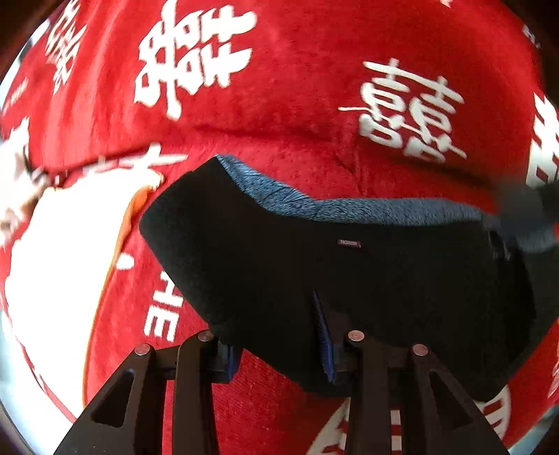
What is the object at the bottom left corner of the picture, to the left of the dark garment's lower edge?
A black gripper finger
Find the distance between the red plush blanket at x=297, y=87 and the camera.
approximately 245 mm
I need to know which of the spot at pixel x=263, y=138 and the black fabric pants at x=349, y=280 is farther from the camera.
the spot at pixel x=263, y=138
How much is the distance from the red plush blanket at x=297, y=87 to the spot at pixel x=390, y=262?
approximately 253 mm
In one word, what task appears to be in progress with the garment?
Folding
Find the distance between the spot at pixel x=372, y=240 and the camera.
approximately 227 mm
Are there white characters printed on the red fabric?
Yes, there are.
